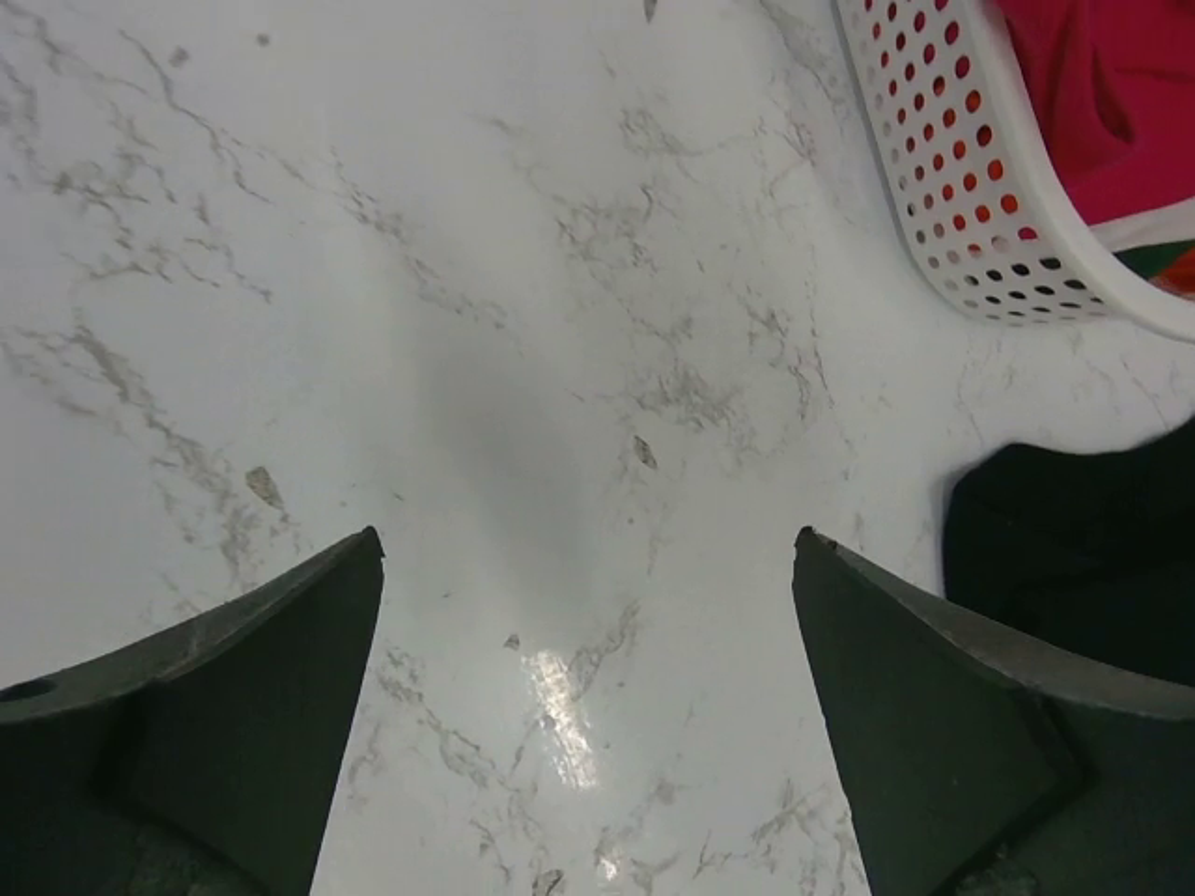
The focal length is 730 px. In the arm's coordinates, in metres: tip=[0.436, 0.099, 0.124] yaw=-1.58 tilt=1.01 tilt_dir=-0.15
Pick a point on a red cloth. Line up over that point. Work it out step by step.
Red cloth: pixel (1106, 64)
Going straight down, the gripper lands at: (520, 550)
Offset right in the image ≈ 0.153 m
Offset up in the image ≈ 0.135 m
Image right, in the arm's axes = (cos(yaw), sin(yaw)) = (cos(-1.58), sin(-1.58)) = (-0.009, -1.000)
Image up, in the arm's axes = (-sin(yaw), cos(yaw)) = (1.000, -0.009)
Move = offset right × image right + offset up × image up = 0.153 × (-0.009, -1.000) + 0.135 × (1.000, -0.009) = (0.134, -0.154) m
Goal = tip + move = (0.436, 0.099) + (0.134, -0.154) = (0.570, -0.055) m
Length of the move = √(0.134² + (-0.154)²) = 0.204 m
Lined up to begin with (within 0.02 m)? 0.204 ≥ 0.02, so no
